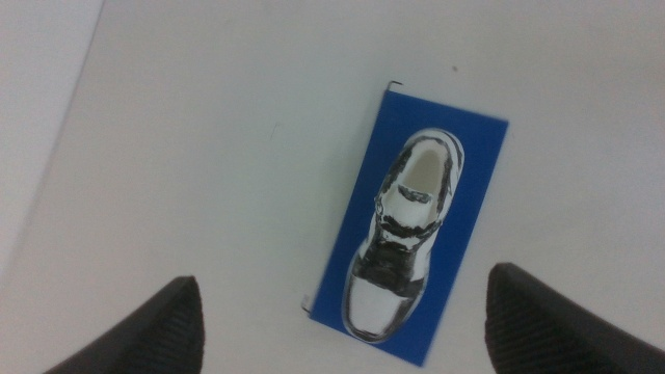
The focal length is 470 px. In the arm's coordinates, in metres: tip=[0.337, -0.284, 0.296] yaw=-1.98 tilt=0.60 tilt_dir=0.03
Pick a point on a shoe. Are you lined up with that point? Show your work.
Shoe: at (404, 239)
Going straight down, the gripper lands at: (438, 271)
Offset right in the picture: about -0.016 m
Offset up in the picture: about 0.024 m
Picture right, in the arm's axes = (cos(yaw), sin(yaw)) = (cos(-1.98), sin(-1.98)) = (-0.398, -0.917)
Picture up, in the arm's axes = (-sin(yaw), cos(yaw)) = (0.917, -0.398)
Move = offset right * picture right + offset up * picture up = -0.016 * (-0.398, -0.917) + 0.024 * (0.917, -0.398) = (0.028, 0.005) m
Goal = tip + move = (0.337, -0.284) + (0.028, 0.005) = (0.365, -0.279) m
Length of the move = sqrt(0.028^2 + 0.005^2) = 0.028 m
Lined up (within 0.02 m)? 0.028 >= 0.02, so no
